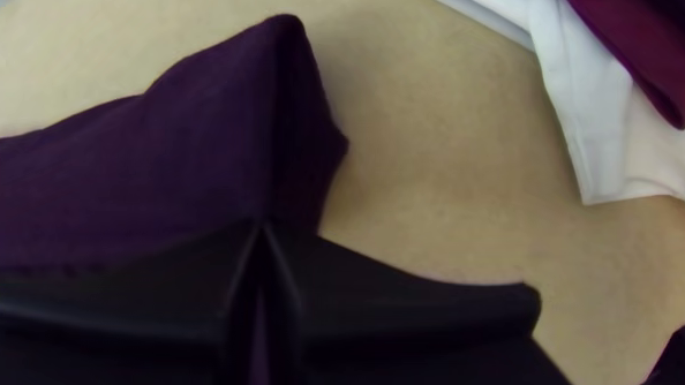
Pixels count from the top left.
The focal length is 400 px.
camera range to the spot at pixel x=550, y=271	147 millimeters
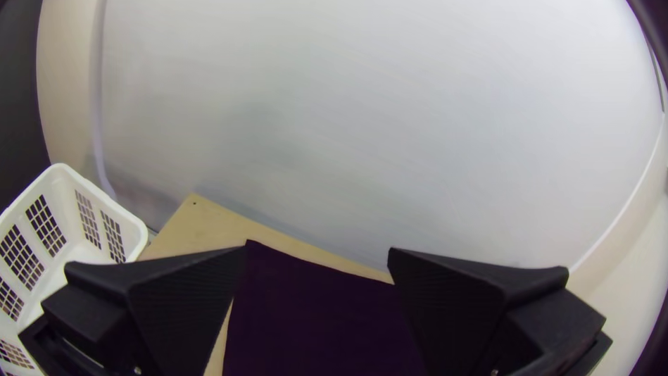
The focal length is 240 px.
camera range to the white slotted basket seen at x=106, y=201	356 millimeters
